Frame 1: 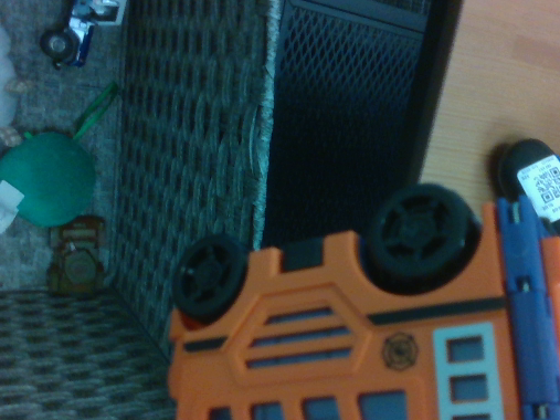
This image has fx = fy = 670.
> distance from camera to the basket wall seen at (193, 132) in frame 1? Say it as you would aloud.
Fifty-eight centimetres.
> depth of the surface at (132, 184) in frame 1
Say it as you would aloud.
Seventy-five centimetres.
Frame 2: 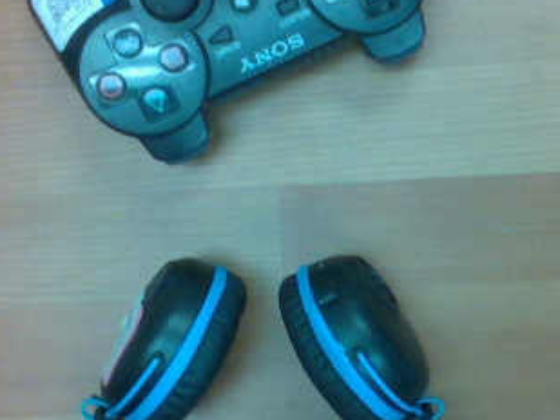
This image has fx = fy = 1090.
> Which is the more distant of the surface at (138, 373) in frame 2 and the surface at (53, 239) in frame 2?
The surface at (53, 239) in frame 2.
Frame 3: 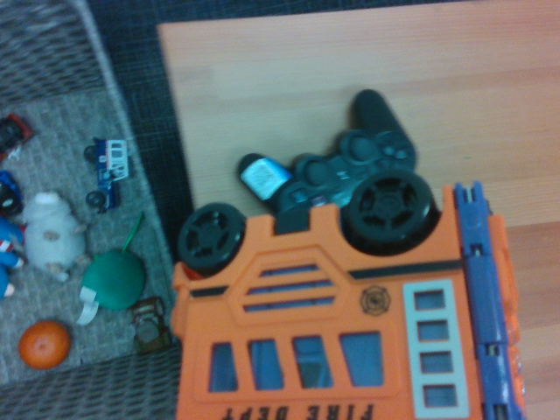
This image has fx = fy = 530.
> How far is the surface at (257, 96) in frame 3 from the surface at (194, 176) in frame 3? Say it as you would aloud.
Nine centimetres.
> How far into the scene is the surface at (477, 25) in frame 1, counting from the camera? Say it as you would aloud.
Thirty-seven centimetres.
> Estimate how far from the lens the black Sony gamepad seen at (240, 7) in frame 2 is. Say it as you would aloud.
Thirty-nine centimetres.
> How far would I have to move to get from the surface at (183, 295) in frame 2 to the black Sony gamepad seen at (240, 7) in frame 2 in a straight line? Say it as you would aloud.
Ten centimetres.
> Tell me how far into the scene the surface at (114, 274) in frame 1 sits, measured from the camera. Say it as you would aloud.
Eighty-two centimetres.
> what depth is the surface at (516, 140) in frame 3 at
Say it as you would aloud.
Fifty centimetres.
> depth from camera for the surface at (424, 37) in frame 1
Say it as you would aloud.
Thirty-eight centimetres.
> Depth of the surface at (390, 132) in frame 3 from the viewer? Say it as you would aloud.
Forty-four centimetres.
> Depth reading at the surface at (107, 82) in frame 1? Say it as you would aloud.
Seventy-seven centimetres.
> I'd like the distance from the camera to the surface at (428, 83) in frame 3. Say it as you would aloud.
Forty-nine centimetres.
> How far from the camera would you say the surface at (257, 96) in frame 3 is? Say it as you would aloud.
Forty-seven centimetres.
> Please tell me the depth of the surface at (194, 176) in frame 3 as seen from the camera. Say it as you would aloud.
Forty-seven centimetres.
